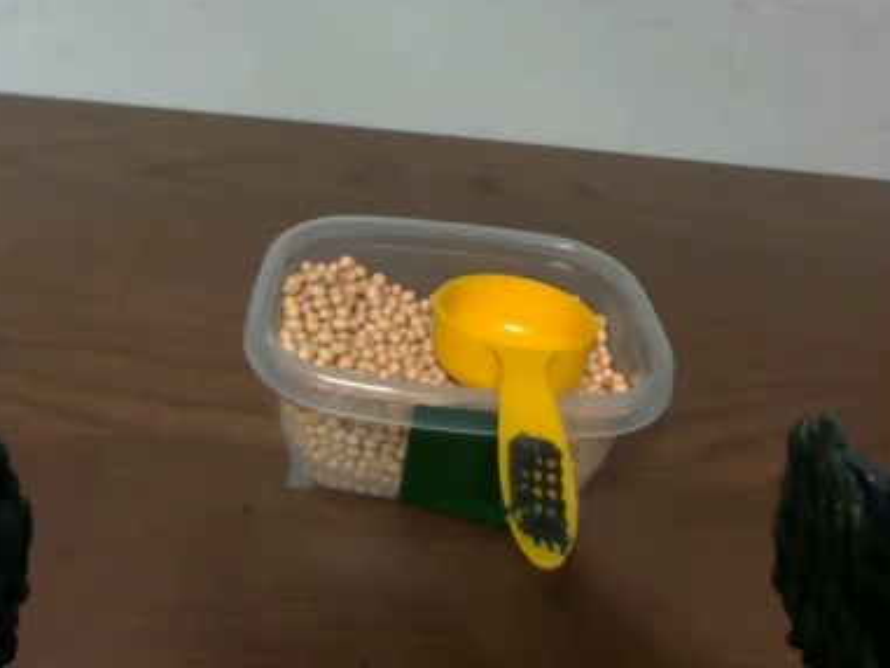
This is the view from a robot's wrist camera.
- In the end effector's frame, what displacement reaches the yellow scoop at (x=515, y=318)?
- 2.1 inches to the right, 3.5 inches down, 8.1 inches forward
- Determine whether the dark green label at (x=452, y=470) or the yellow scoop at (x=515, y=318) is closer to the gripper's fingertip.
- the dark green label
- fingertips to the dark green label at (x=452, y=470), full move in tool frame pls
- 0.9 inches to the right, 4.8 inches down, 5.8 inches forward
